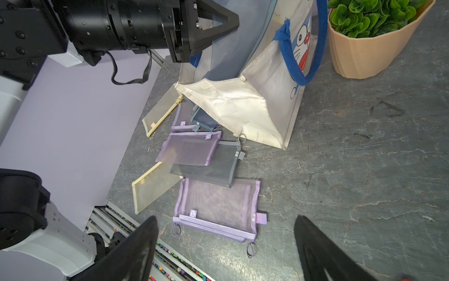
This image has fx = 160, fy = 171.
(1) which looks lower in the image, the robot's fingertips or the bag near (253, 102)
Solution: the robot's fingertips
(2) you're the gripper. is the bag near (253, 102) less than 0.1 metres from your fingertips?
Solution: no
